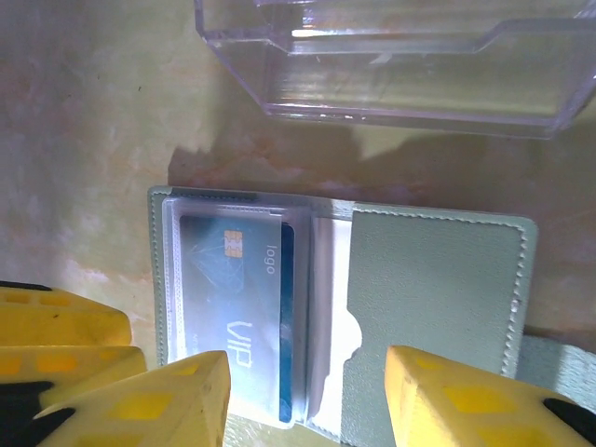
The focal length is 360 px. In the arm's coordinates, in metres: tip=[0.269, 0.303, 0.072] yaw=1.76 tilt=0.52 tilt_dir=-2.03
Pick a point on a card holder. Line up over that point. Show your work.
Card holder: pixel (431, 279)
Going straight down, the gripper lands at: (360, 304)
Error right in the picture ≈ 0.026 m
Error up in the picture ≈ 0.011 m
Picture right, in the arm's axes = (cos(yaw), sin(yaw)) = (cos(1.76), sin(1.76)) = (-0.188, 0.982)
Picture up, in the arm's axes = (-sin(yaw), cos(yaw)) = (-0.982, -0.188)
Move = error right × picture right + error up × picture up = 0.026 × (-0.188, 0.982) + 0.011 × (-0.982, -0.188) = (-0.016, 0.023) m
Target = tip + move = (0.269, 0.303) + (-0.016, 0.023) = (0.253, 0.326) m
Distance to move = √((-0.016)² + 0.023²) = 0.028 m
Lined up already (within 0.02 m)? 0.028 ≥ 0.02, so no
